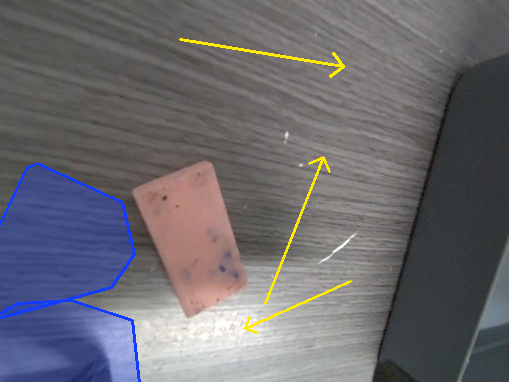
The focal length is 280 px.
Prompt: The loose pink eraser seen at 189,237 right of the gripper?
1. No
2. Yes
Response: 1. No

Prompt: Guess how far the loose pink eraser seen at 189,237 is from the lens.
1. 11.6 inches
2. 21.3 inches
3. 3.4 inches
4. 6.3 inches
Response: 3. 3.4 inches

